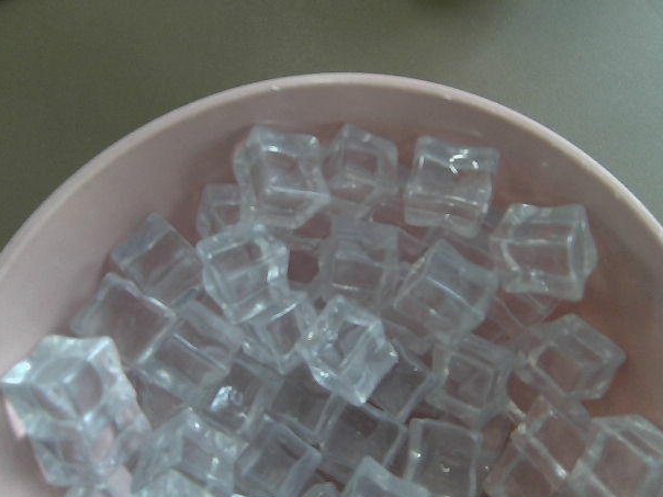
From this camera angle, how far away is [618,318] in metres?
0.158

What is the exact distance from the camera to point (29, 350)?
0.140 m

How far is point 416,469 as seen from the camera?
0.552ft

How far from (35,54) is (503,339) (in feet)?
0.793

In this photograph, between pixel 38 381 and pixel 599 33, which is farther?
pixel 599 33

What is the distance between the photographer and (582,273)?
0.147 meters

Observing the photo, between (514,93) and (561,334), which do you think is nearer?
(561,334)

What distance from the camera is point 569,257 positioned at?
14.5 cm

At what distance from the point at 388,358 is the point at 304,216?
5.6cm

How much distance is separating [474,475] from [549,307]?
6.2cm

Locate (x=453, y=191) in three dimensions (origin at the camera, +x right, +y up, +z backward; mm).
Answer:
(37, 17, -152)

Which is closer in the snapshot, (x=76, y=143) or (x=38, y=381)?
(x=38, y=381)

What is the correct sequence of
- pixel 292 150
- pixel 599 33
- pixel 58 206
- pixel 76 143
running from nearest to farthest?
pixel 58 206 → pixel 292 150 → pixel 76 143 → pixel 599 33

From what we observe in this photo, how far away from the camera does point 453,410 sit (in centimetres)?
17.6

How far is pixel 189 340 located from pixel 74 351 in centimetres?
3.2

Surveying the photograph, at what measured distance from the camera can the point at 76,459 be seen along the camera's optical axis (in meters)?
0.142

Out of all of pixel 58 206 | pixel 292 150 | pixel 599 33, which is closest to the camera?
pixel 58 206

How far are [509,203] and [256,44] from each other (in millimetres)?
153

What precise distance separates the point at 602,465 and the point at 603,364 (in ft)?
0.099

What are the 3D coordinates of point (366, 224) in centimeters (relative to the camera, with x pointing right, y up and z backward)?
(1.1, 0.8, -16.6)

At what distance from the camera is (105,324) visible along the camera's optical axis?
0.147 meters

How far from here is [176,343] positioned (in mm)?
155

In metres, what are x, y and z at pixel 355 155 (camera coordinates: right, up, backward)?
(0.007, 0.029, -0.155)
